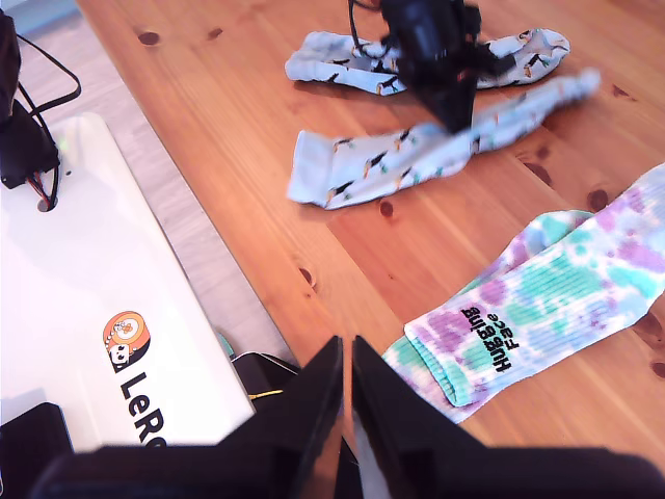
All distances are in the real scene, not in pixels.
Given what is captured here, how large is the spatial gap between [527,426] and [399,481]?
0.303m

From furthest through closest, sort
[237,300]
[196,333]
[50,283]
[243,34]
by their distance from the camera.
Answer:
[237,300] > [243,34] > [50,283] > [196,333]

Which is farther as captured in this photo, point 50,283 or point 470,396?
point 50,283

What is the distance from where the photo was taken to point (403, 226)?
0.422 metres

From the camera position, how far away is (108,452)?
5.6 centimetres

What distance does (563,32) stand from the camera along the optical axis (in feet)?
1.701

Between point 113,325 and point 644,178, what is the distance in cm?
44.5

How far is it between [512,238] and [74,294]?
37.7 centimetres

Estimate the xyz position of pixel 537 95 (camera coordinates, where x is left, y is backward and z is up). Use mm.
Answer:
(-189, -452, 150)

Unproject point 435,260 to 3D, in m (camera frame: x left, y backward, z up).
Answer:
(-0.082, -0.403, -0.007)

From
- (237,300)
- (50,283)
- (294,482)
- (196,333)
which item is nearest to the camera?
(294,482)

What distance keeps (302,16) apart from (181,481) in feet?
2.009

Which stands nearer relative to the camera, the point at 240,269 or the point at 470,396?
the point at 470,396

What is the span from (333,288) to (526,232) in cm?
16.5

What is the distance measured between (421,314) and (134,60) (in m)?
0.462

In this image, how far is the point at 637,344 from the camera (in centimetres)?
35.3

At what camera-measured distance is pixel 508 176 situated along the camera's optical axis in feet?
1.430

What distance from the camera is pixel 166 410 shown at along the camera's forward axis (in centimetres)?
34.4

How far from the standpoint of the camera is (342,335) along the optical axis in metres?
0.379

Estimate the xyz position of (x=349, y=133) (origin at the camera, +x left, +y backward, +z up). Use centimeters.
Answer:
(-1.0, -48.1, 12.1)

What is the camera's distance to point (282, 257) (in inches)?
16.49

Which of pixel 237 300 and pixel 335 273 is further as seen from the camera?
pixel 237 300

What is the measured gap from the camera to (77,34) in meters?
1.819
